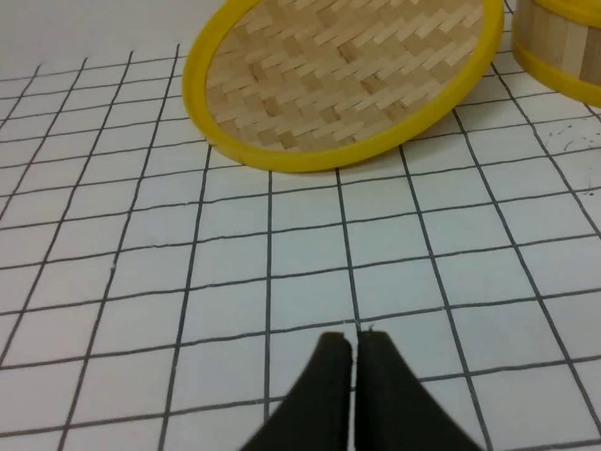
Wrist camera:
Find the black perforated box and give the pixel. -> not in view
What distance separates the gridded table at column 126, row 251 from the camera (metres)? Leave out the unit. -> 0.361
